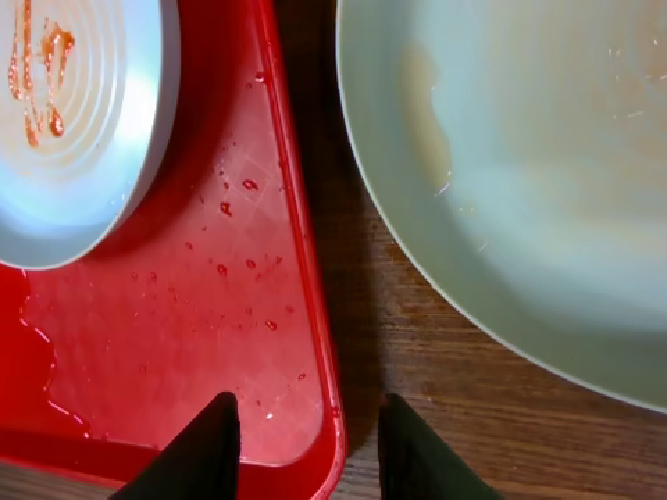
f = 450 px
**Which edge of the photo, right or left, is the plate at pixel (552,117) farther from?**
Left

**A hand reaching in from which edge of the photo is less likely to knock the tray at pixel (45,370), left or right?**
Right

